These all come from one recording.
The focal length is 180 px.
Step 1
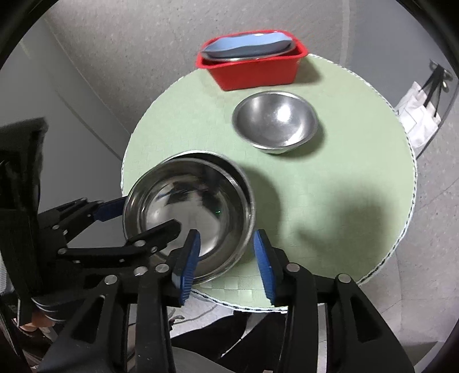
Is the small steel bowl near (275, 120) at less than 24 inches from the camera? Yes.
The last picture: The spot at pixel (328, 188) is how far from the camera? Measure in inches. 7.6
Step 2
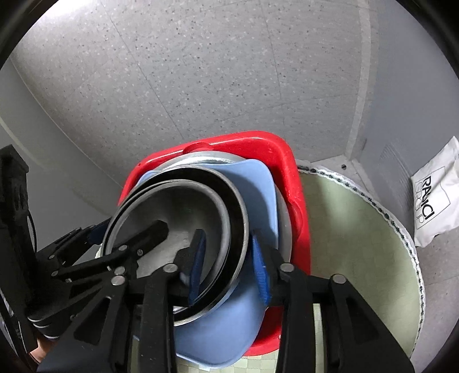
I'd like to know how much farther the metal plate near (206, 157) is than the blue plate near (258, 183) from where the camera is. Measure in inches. 1.7
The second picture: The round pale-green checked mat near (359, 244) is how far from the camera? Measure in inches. 6.1
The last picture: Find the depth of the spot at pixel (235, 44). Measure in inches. 22.2
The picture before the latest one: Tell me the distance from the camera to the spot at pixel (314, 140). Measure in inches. 8.9
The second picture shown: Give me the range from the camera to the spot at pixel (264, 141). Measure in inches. 7.1
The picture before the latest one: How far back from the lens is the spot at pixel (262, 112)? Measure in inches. 9.6
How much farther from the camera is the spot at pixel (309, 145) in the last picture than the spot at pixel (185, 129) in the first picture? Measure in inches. 30.2
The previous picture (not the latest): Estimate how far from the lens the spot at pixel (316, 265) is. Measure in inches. 6.3
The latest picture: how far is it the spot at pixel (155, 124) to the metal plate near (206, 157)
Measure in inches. 31.8
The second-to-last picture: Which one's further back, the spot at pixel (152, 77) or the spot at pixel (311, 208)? spot at pixel (152, 77)
